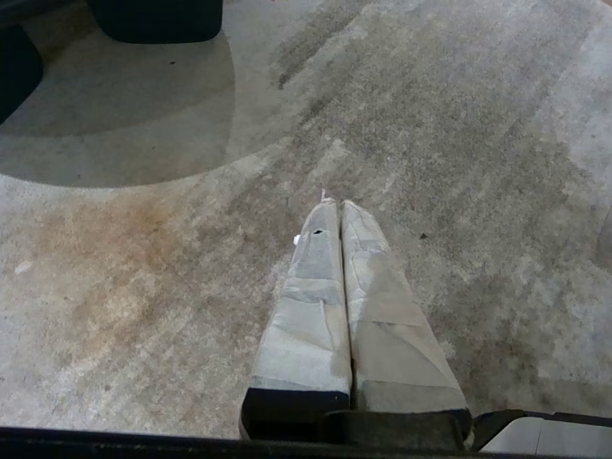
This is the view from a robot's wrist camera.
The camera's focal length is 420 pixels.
Prompt: Could you estimate how far the point at column 372, row 88 is from the camera, in metres? A rough figure will do.
Response: 0.84

Prompt: How far into the scene is the point at column 459, row 344, counting from the camera, in metres? A rough figure will do.
Response: 0.66

Prompt: Of the point at column 467, row 156 and the point at column 210, row 401, which has the smaller depth?
Response: point at column 210, row 401

Prompt: Between the point at column 372, row 88 and the point at column 257, row 113, how far is it, in metres? A rough figure will do.
Response: 0.24

